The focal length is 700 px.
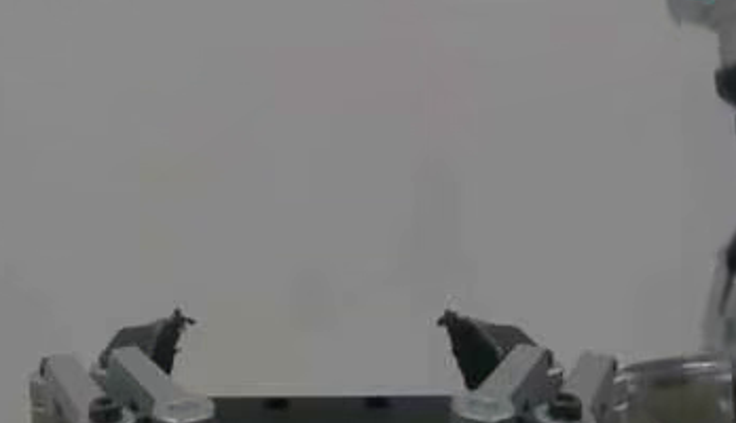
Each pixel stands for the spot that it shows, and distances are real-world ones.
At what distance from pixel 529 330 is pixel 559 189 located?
0.136 m

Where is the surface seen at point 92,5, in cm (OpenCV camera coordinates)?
(-26.9, -20.0, 63.9)

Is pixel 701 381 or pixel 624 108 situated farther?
pixel 624 108

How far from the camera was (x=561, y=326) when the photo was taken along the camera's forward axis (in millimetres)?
683

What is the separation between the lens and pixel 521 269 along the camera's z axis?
68.1cm

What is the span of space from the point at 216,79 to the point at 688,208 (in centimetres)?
46.1

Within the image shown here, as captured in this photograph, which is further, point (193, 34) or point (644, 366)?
point (193, 34)

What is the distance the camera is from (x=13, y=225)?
0.649 metres

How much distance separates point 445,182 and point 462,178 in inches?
0.65

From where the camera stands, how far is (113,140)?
2.136 ft

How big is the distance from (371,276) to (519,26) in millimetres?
276

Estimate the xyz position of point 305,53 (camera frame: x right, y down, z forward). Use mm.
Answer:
(-61, -152, 661)

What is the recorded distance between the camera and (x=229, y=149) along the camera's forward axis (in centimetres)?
66.0

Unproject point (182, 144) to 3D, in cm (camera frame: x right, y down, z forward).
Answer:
(-18.0, -6.5, 65.6)

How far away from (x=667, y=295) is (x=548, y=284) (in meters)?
0.109

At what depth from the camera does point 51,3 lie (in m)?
0.635

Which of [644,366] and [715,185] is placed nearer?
[644,366]

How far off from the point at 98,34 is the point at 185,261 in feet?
0.775

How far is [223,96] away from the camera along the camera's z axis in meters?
0.657

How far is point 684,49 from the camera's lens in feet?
2.260

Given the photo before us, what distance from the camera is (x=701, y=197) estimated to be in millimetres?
692
